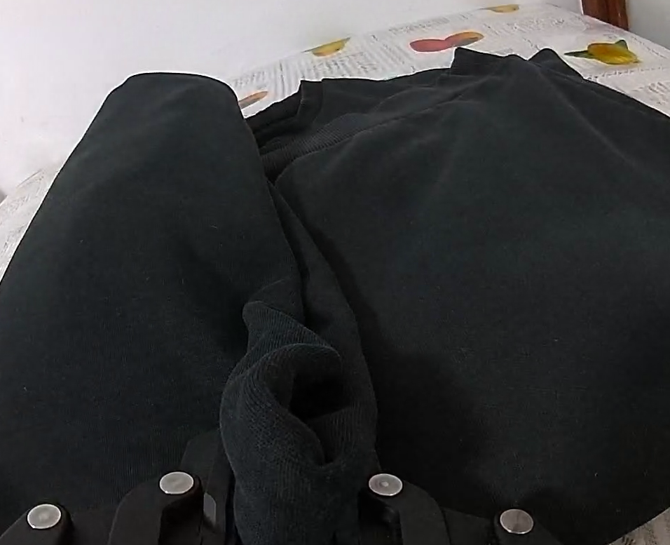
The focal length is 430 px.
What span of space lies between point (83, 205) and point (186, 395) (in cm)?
9.6

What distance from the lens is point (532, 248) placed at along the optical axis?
6.06 inches

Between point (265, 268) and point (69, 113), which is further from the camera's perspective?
point (69, 113)

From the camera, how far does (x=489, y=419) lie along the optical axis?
12.1 centimetres

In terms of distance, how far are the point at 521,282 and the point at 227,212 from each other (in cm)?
11.3

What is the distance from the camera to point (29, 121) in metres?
0.517

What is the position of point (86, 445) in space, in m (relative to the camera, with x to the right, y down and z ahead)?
(-0.079, 0.056, 0.115)

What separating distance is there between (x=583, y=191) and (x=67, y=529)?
0.207m

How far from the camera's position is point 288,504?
7.0cm

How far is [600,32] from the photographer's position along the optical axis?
0.332 meters

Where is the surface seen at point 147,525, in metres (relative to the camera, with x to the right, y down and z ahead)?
(-0.031, 0.044, 0.061)

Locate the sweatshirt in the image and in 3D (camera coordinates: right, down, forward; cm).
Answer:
[518,263], at (6.9, -0.4, 15.2)

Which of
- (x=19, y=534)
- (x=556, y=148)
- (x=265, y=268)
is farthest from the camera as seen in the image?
(x=556, y=148)

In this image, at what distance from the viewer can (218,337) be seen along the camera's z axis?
13.4 cm

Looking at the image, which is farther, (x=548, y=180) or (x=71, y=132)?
(x=71, y=132)

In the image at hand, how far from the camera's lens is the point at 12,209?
467 millimetres

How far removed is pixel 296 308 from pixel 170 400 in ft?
0.162

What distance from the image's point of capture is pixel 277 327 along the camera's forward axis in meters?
0.121
